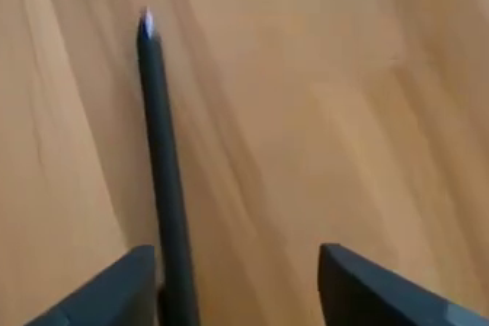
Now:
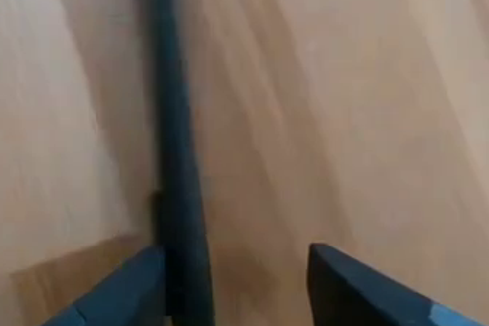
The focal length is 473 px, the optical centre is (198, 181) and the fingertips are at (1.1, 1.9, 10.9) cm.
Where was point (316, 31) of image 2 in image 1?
[275, 161]
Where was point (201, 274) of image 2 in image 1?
out of view
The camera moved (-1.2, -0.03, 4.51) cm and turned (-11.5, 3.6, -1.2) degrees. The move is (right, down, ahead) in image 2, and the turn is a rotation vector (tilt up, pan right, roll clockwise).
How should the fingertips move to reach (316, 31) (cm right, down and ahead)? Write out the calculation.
Same point in image 1: (275, 161)
Lens distortion: small
Without the rotation = (275, 161) rotated by (11.5, -3.6, 1.2) degrees = (248, 66)
Disparity in x = 248 − 316 = -68 px
Pixels from centre = 248 − 198 = 50 px
Depth = (focal length × move right − pixels from centre × move ahead) / disparity = (473 × (-1.2) − 50 × 4.51) / (-68) = (-567.6 − 225.5) / (-68) = -793.1 / (-68) = 11.7 cm
Right of the camera = (x − centre x) × depth / focal length = (316 − 198) × 11.7 / 473 = 2.9 cm
Down from the camera = (y − centre y) × depth / focal length = (31 − 181) × 11.7 / 473 = -3.7 cm
From the fingertips = (right, down, depth) − fingertips = (2.9, -3.7, 11.7) − (1.1, 1.9, 10.9) = (1.8, -5.6, 0.8) cm
Is that point where the fingertips would close? no
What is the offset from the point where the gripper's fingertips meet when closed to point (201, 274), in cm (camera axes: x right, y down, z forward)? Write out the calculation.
Same point in image 1: out of view, so can't triangulate
Estimated depth ≈ 11.1 cm
Right of the camera = (x − centre x) × depth / focal length = (201 − 198) × 11.1 / 473 = 0.1 cm
Down from the camera = (y − centre y) × depth / focal length = (274 − 181) × 11.1 / 473 = 2.2 cm
From the fingertips = (right, down, depth) − fingertips = (0.1, 2.2, 11.1) − (1.1, 1.9, 10.9) = (-1.0, 0.3, 0.2) cm
Is that point where the fingertips would close? yes
